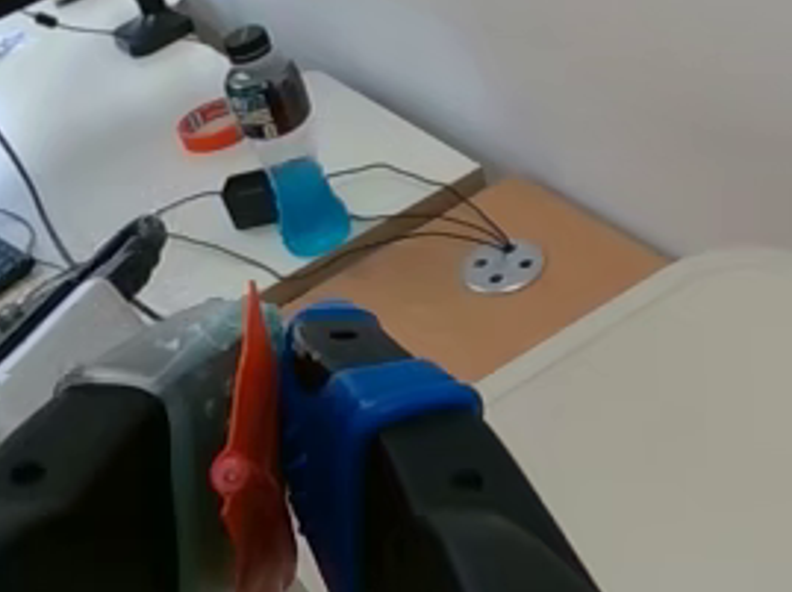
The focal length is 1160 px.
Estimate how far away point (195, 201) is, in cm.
125.1
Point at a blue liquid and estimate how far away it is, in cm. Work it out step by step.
Location: (313, 222)
Edges: (293, 159), (323, 251)
Size in pixels = √((323 - 293)² + (251 - 159)²) = 97 px
Actual size ≈ 9.6 cm
Distance from the camera = focal length × actual size / size in pixels = 1160 × 9.6 / 97 = 114.8 cm
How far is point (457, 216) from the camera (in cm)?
111.6
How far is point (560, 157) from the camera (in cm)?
107.6
